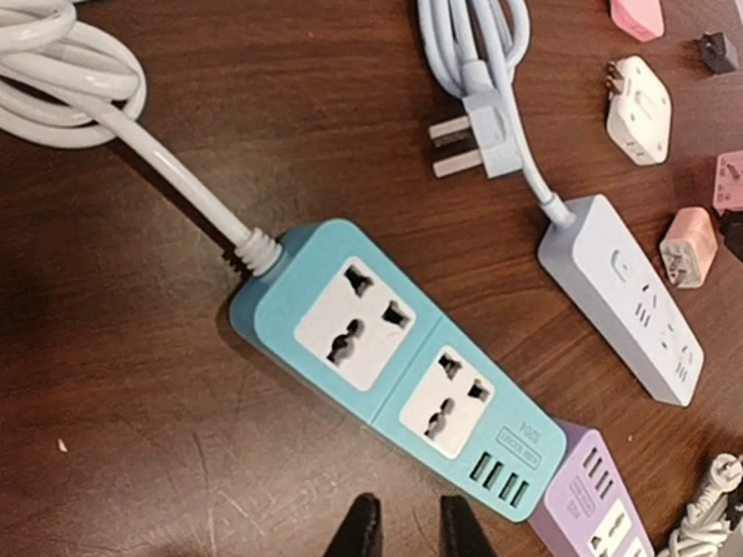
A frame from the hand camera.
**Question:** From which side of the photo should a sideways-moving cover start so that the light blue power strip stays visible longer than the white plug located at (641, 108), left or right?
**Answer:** right

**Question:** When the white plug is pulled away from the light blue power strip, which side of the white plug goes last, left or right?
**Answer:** left

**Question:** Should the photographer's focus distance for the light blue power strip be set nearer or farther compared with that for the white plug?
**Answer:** nearer

